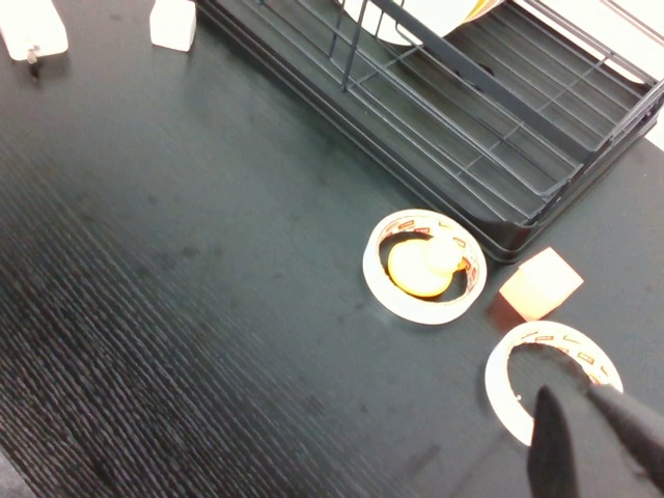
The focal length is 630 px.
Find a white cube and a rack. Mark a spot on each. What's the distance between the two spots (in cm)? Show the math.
White cube: at (173, 16), depth ~ 56.3 cm
Rack: at (496, 118), depth ~ 60.1 cm
Offset across the image ~ 30.8 cm
Depth offset = 60.1 - 56.3 = 3.8 cm
Straight-line distance = sqrt(offset across the image**2 + depth offset**2) = sqrt(30.8**2 + 3.8**2) = 31.0 cm
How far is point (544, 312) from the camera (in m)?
0.484
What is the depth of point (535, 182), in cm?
56.7
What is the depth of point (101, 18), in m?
0.571
